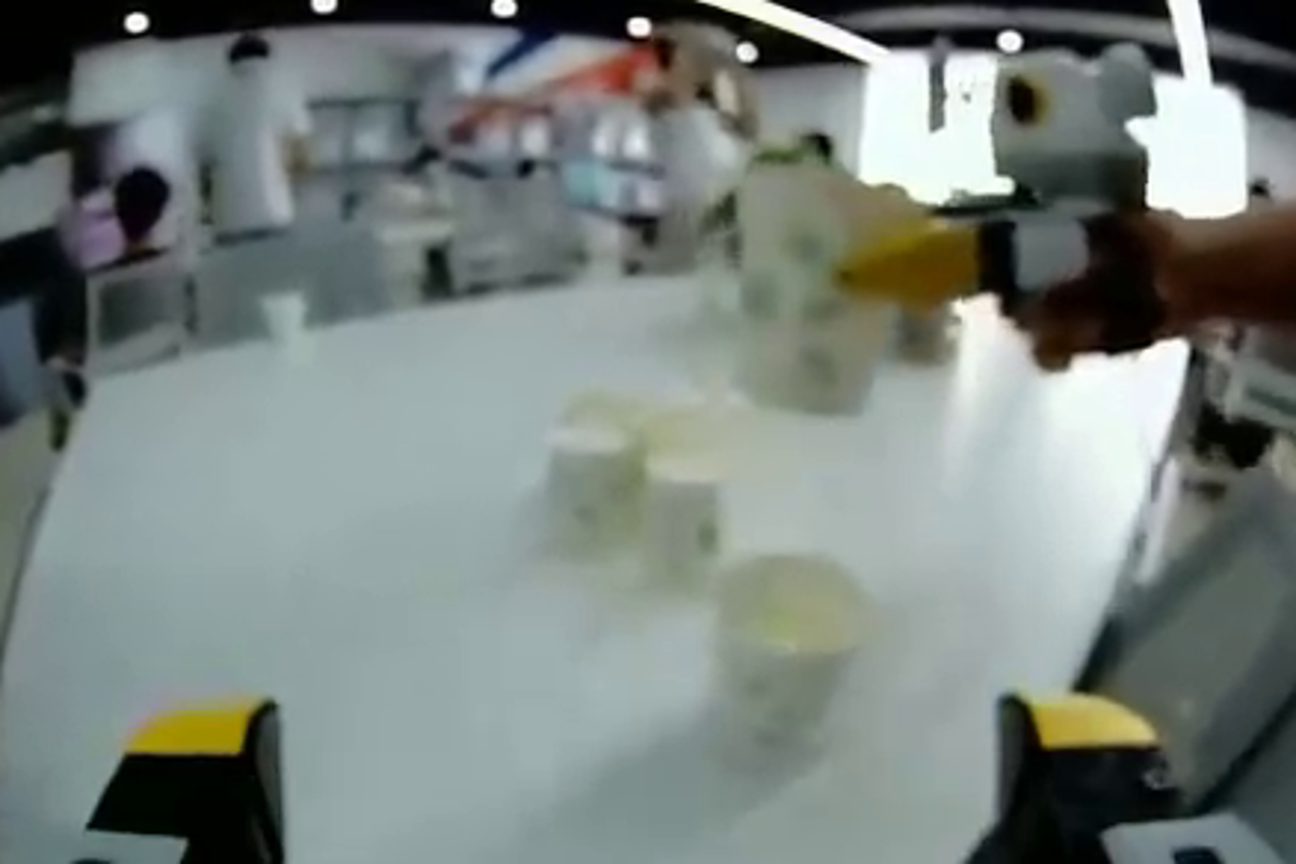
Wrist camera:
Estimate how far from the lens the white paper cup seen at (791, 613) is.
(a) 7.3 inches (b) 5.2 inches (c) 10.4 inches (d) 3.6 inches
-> c
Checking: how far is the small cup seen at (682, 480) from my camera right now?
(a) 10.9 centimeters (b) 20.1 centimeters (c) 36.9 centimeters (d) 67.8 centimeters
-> c
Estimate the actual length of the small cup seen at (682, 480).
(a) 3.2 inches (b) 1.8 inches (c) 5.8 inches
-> a
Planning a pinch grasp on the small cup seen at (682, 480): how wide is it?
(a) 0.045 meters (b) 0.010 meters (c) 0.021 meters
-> a
